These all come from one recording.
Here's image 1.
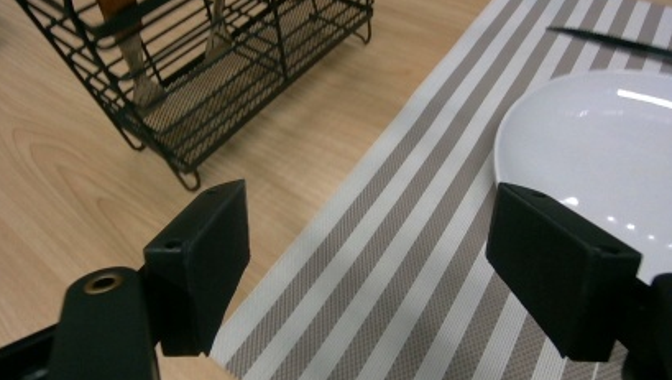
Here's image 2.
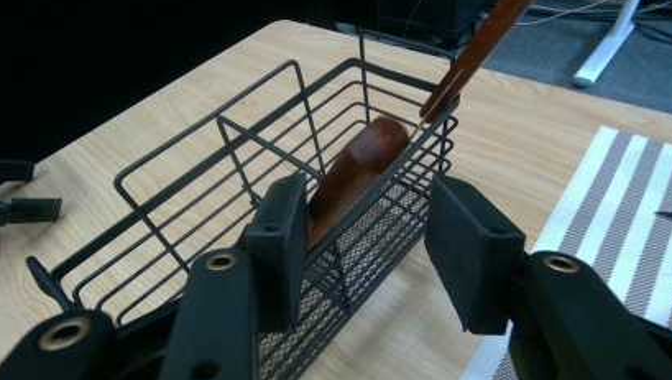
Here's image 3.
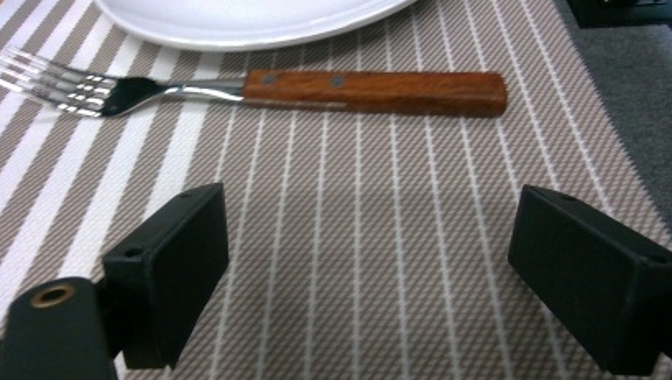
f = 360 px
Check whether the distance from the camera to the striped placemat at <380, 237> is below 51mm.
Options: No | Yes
No

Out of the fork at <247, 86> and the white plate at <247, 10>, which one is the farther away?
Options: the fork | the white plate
the white plate

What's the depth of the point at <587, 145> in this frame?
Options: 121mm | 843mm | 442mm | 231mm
121mm

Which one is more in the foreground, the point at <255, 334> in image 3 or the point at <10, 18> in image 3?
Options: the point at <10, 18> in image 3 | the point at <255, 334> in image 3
the point at <255, 334> in image 3

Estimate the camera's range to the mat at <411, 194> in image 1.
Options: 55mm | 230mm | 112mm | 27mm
230mm

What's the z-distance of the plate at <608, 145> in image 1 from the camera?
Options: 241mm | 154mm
241mm

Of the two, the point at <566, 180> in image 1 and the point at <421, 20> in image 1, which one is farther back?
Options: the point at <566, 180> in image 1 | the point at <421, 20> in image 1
the point at <421, 20> in image 1

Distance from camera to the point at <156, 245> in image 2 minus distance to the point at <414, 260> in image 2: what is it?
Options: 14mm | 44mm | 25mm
44mm

